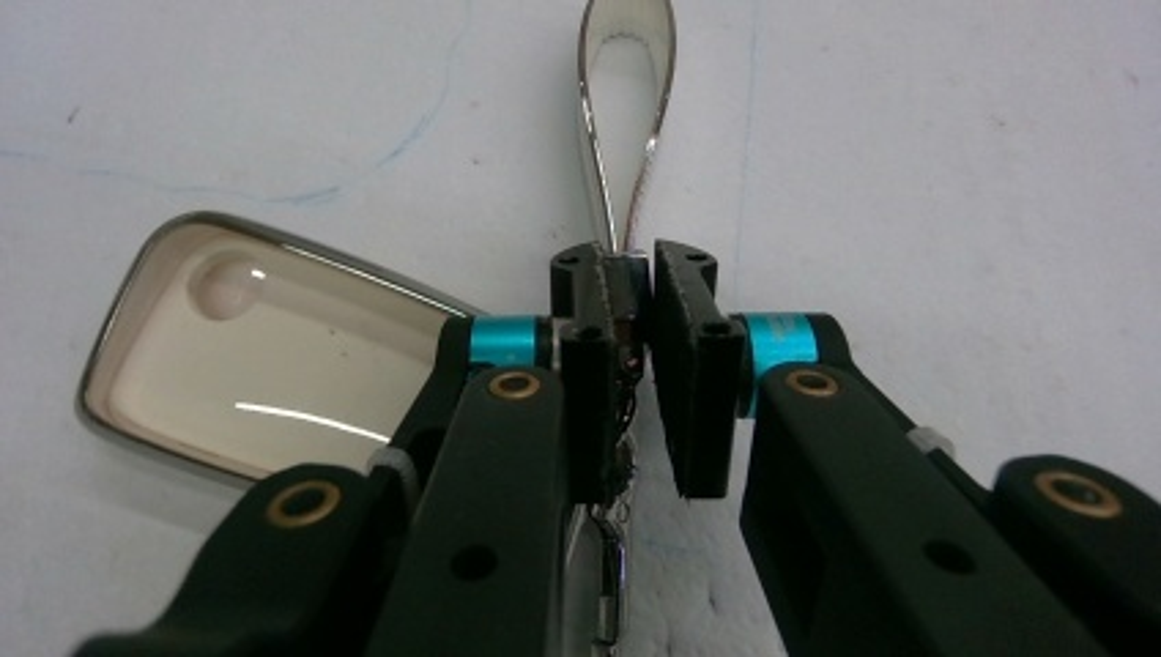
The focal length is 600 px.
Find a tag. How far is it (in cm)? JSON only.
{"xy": [261, 357], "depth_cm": 10.8}
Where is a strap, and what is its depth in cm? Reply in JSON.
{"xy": [590, 135], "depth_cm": 12.7}
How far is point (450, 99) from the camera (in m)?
0.135
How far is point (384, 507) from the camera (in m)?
0.060
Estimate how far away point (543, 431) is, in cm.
6.3
